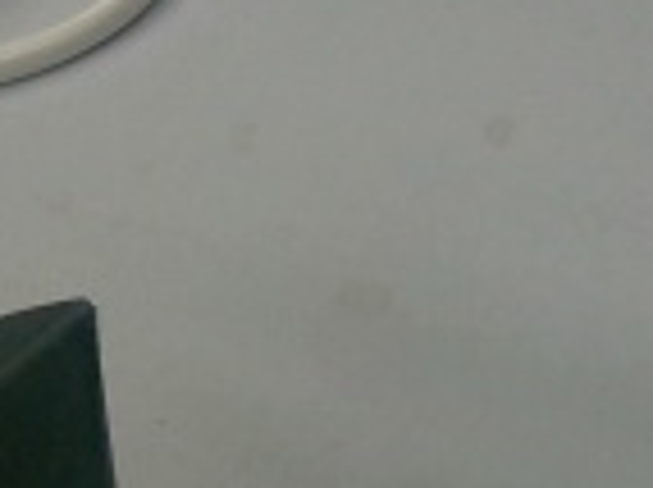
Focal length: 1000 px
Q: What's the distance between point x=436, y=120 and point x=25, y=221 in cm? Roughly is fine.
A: 8 cm
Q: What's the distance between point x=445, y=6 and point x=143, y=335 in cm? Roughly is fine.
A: 9 cm
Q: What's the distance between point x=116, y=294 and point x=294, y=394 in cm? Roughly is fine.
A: 4 cm
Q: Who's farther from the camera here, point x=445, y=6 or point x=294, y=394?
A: Farther: point x=445, y=6
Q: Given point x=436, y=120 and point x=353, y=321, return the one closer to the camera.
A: Point x=353, y=321.
